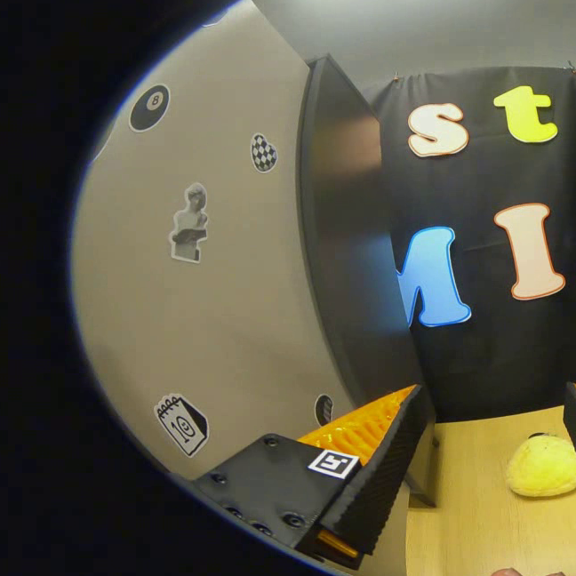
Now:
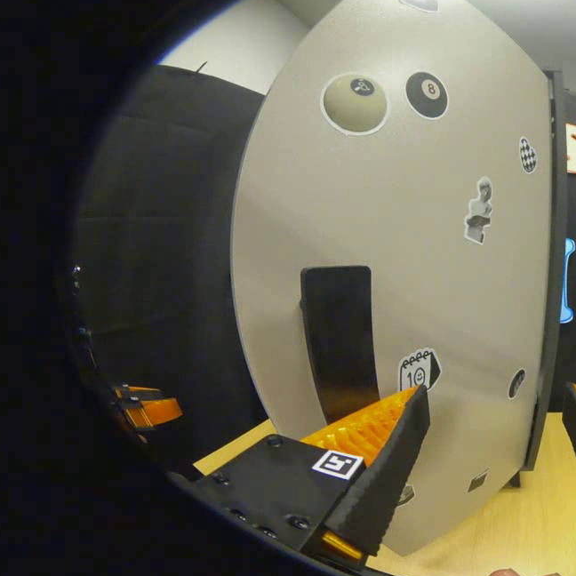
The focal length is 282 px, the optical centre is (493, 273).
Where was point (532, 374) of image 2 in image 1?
[339, 398]
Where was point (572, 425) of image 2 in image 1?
on the gripper
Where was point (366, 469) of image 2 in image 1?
on the gripper
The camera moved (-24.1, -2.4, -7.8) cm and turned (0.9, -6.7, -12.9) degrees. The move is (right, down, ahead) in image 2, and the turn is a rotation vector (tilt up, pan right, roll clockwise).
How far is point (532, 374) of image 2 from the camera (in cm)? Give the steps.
Same point in image 1: (339, 398)
Lens distortion: too large to triangulate
Depth ≈ 36.2 cm
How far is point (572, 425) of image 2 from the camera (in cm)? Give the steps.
Same point in image 1: it moves with the camera, so can't triangulate
Depth ≈ 12.0 cm
